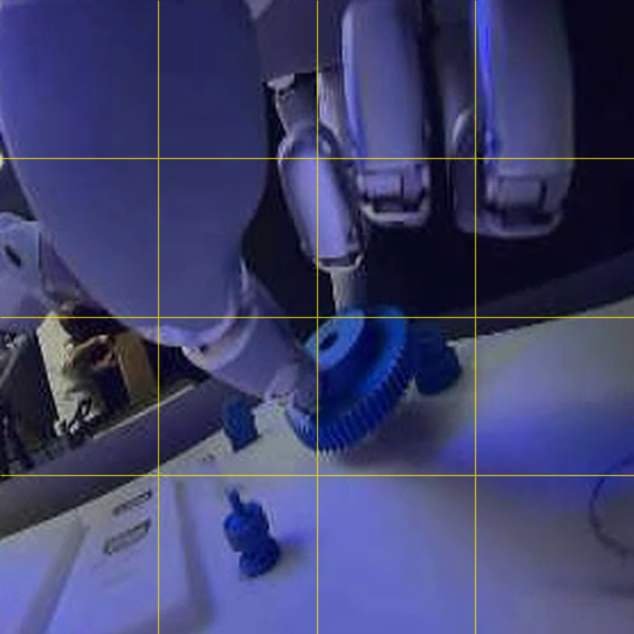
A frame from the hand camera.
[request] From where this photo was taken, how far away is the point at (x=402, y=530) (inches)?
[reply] 3.2 inches
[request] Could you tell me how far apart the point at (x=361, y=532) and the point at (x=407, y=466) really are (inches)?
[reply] 1.1 inches
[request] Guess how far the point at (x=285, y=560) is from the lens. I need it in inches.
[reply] 3.5 inches
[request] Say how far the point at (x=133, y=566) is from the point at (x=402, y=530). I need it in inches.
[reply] 4.0 inches
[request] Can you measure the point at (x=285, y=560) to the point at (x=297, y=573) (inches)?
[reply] 0.4 inches
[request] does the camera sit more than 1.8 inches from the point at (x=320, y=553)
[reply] yes
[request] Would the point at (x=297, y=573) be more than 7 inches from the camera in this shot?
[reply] no
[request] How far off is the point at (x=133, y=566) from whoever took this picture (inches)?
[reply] 3.8 inches
